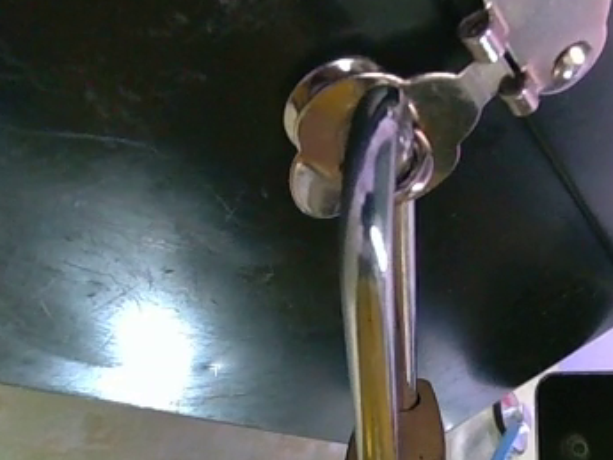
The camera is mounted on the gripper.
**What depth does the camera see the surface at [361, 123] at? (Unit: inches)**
Roughly 3.1 inches

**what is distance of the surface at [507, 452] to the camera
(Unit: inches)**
Roughly 15.5 inches

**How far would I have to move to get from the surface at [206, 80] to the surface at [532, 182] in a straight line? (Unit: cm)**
Roughly 5.6 centimeters

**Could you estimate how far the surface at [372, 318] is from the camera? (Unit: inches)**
Roughly 2.9 inches

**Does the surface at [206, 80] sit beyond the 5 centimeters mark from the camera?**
Yes

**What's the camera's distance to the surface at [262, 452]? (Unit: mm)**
Roughly 233 millimeters

